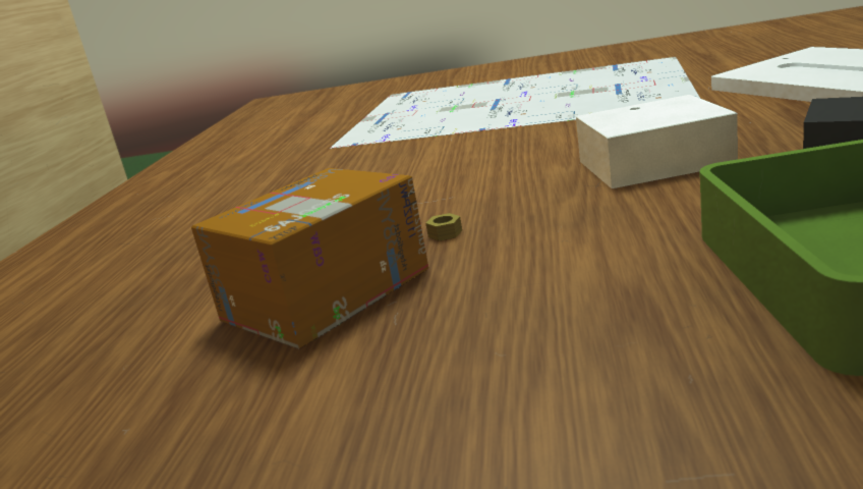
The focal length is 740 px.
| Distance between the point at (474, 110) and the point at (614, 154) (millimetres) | 272 |
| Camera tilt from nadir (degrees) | 68 |
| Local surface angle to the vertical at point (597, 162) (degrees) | 0 |
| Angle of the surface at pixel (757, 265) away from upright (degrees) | 0 |
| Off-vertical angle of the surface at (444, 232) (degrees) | 0 |
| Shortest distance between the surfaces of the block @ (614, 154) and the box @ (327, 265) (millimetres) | 127 |
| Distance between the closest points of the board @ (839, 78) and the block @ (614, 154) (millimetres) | 106 |
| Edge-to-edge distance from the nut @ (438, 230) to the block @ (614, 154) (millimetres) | 90 |
